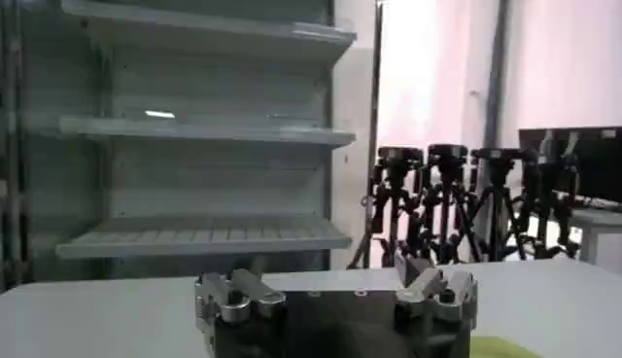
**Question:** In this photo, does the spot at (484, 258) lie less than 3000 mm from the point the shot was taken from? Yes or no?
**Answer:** yes

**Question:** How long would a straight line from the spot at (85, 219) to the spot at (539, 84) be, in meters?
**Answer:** about 2.506 m

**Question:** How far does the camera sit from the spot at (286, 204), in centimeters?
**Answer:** about 143.5 cm

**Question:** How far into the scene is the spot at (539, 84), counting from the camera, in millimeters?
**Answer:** about 1992 mm

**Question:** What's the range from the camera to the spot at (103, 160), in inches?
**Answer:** about 48.6 in

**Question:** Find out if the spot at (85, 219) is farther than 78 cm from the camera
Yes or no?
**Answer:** yes

